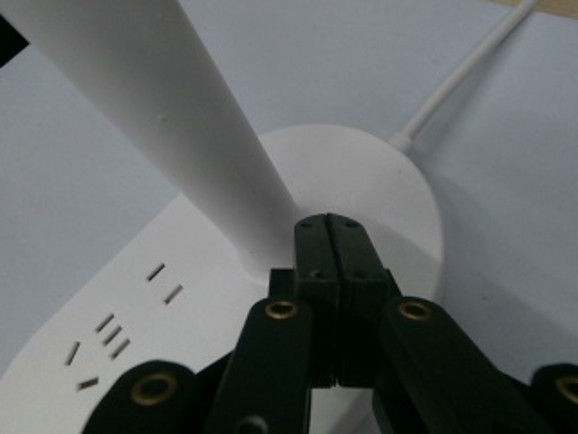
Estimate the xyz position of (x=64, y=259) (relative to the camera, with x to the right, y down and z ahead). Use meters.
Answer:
(-0.117, 0.022, 0.201)

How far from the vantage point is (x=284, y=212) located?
92mm

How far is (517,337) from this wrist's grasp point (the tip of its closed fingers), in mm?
70

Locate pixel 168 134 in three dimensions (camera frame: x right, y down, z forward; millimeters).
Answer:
(-22, -15, 71)

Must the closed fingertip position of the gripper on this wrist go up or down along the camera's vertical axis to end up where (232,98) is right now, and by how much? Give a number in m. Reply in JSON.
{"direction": "up", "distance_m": 0.030}

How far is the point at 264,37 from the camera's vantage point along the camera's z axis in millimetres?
240

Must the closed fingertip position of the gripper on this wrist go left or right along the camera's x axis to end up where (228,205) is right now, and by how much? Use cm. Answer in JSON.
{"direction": "left", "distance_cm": 2.2}

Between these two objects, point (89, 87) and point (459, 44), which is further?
point (459, 44)

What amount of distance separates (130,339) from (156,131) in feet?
0.282

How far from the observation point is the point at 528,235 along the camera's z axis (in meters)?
0.134

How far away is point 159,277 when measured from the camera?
0.137m

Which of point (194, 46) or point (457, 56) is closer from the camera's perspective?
point (194, 46)

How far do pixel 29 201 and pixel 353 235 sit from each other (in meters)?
0.227

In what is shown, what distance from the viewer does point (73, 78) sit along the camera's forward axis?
61mm

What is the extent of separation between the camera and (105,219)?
205 mm

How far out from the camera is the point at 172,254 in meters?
0.140

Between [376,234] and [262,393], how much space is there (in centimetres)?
7.7

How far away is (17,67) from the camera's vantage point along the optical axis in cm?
33.6

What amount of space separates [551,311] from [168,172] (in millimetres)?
120

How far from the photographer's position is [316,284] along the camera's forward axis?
0.072m

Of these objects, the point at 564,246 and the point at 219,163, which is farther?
the point at 564,246

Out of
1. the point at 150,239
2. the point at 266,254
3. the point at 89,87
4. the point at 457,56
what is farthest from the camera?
the point at 457,56

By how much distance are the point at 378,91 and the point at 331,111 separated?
2.4 centimetres

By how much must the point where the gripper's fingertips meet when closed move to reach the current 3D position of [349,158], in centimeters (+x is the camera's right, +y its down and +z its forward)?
(1.3, -2.7, 2.5)

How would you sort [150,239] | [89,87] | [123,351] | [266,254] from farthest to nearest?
1. [150,239]
2. [123,351]
3. [266,254]
4. [89,87]

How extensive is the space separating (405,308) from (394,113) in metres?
0.129

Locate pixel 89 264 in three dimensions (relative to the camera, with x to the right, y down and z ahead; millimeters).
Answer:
(-99, 24, 193)
